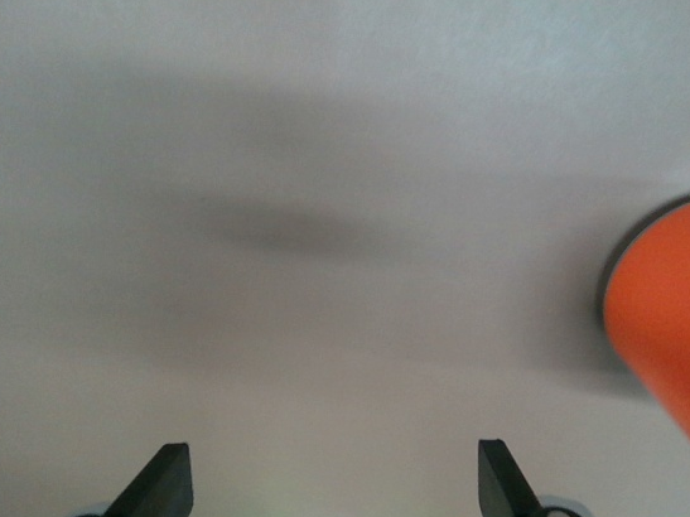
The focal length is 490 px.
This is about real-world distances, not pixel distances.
The distance of point column 19, row 18 from point column 477, row 24 is about 14 inches.
Point column 356, row 304 lies at a distance from point column 226, row 38 of about 10 inches.
A string stretched from point column 169, row 290 to point column 342, row 120 would measure 9 inches.
Of point column 356, row 304 and point column 342, row 120, the one sitting further away is point column 356, row 304.
In camera coordinates, point column 38, row 100 has a depth of 16 inches.
